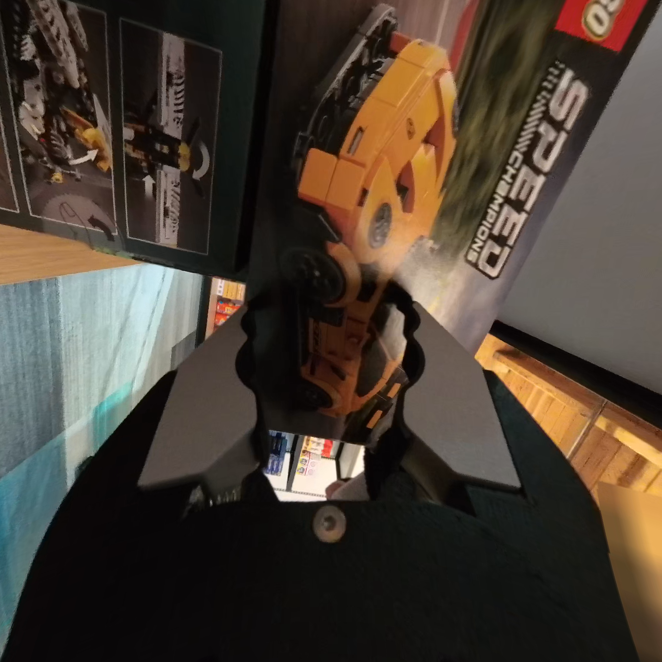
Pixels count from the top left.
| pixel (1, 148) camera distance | 11.5 cm |
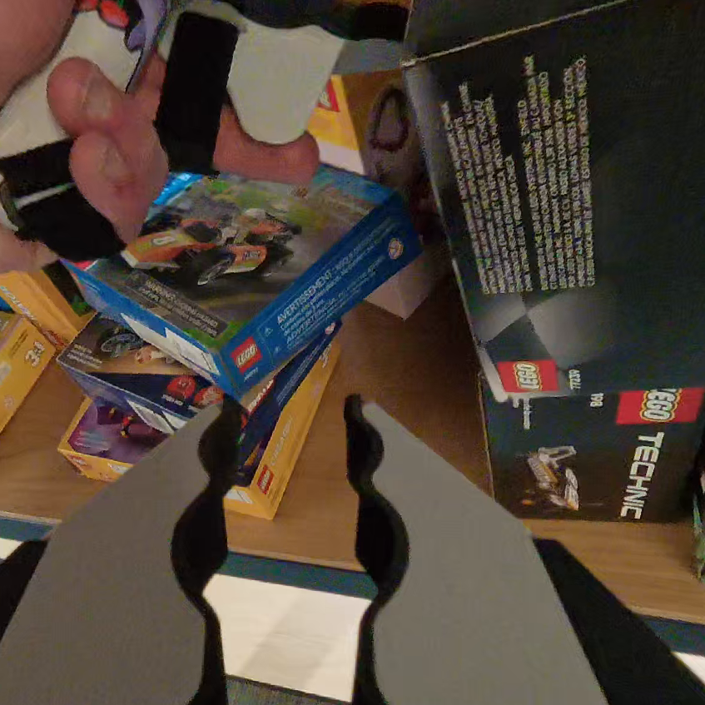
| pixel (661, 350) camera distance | 23.9 cm |
